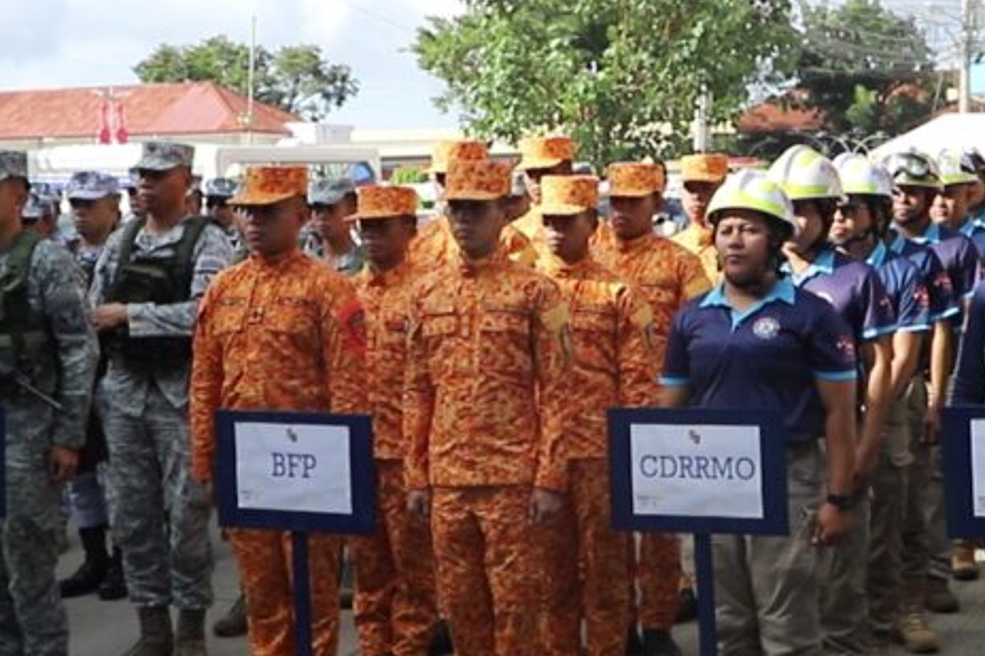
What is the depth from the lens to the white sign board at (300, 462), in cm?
547.7
